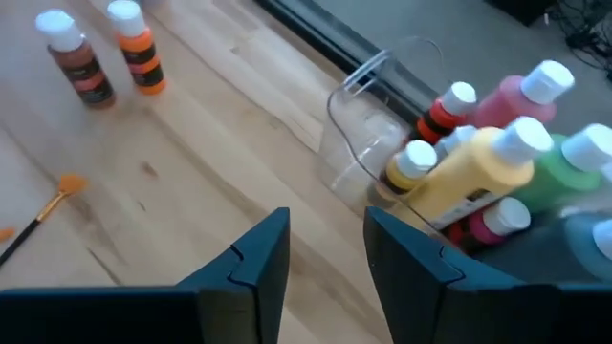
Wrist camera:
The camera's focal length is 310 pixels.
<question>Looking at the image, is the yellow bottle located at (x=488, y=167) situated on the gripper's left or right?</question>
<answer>right</answer>
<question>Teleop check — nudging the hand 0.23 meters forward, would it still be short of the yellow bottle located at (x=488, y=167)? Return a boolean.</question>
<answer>false</answer>
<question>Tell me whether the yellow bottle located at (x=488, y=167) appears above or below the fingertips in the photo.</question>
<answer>The yellow bottle located at (x=488, y=167) appears above the fingertips in the photo.</answer>
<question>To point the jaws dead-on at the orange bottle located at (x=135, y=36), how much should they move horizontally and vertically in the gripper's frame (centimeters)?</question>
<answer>The in-plane displacement from the gripper axis to the orange bottle located at (x=135, y=36) amounts to 17 centimeters left and 7 centimeters up.</answer>
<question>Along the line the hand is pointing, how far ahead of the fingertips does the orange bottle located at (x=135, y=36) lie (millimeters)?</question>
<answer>227 millimeters along the approach axis.</answer>
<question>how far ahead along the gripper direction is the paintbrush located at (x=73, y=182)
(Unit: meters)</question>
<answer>Approx. 0.18 meters.</answer>
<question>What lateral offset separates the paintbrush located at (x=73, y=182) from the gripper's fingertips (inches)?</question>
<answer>9 inches left to line up with the paintbrush located at (x=73, y=182).</answer>
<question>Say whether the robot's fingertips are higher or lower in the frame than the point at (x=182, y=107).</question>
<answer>In the frame, the robot's fingertips appear lower than the point at (x=182, y=107).</answer>
